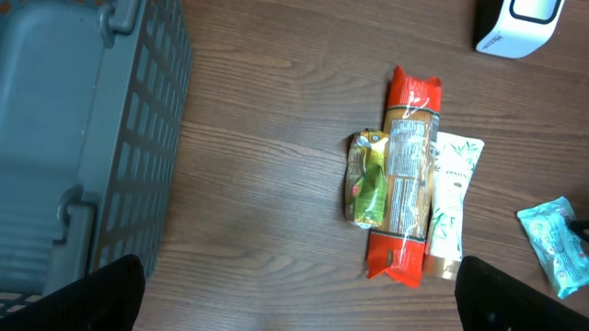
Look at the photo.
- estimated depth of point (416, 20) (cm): 48.0
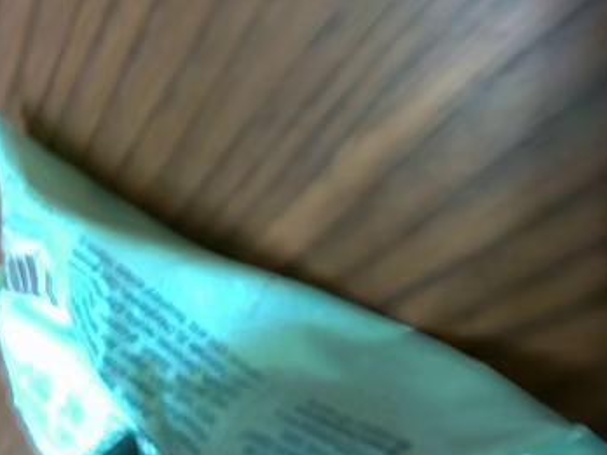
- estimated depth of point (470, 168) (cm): 8.0
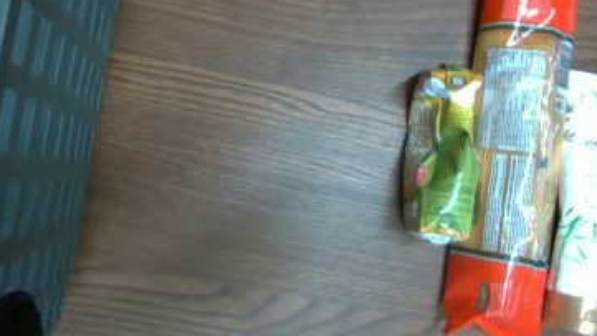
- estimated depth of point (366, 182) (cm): 43.9
